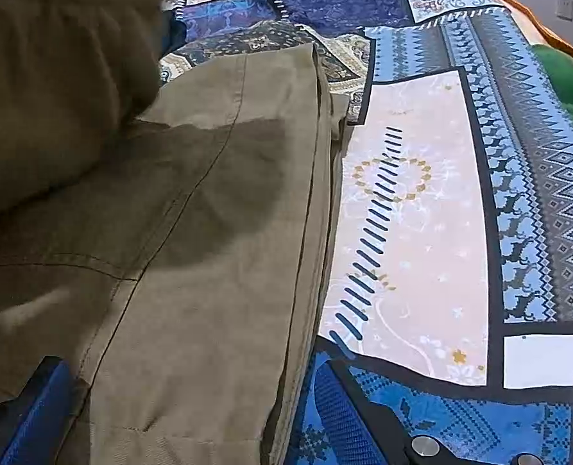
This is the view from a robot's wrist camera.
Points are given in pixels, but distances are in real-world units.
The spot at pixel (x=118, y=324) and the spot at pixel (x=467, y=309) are 0.15 m apart.
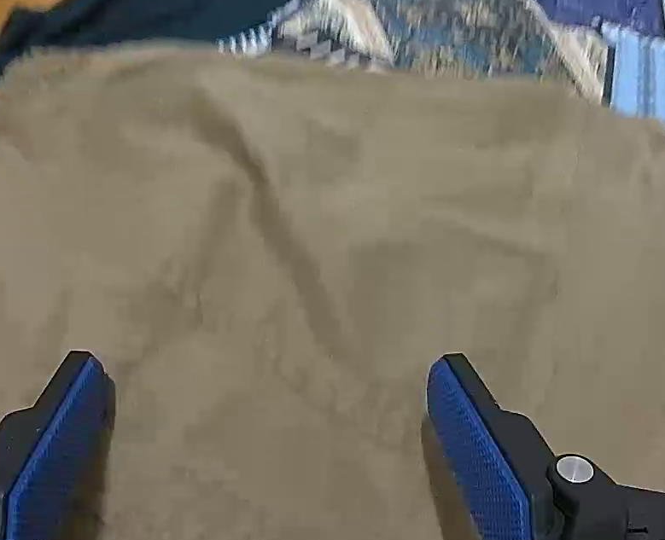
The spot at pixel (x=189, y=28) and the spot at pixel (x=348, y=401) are 0.37 m apart.
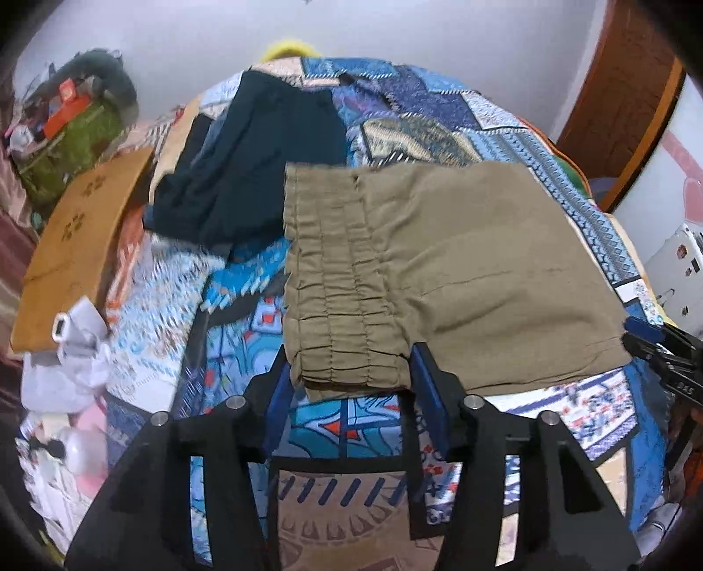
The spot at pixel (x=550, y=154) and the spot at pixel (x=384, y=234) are 0.53 m apart.
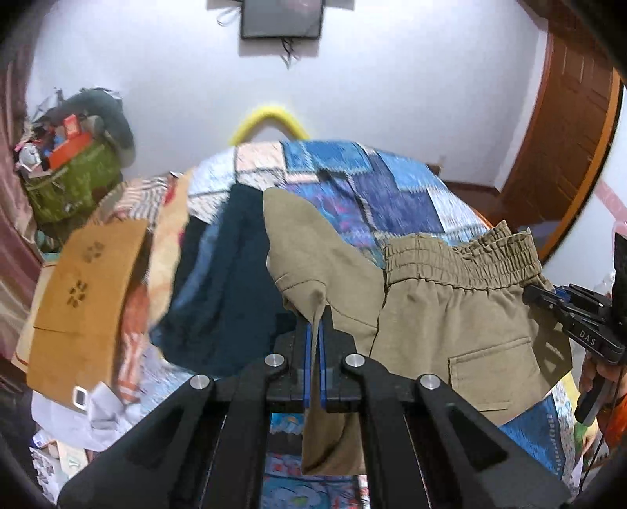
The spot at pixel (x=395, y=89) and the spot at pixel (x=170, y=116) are 1.36 m apart.
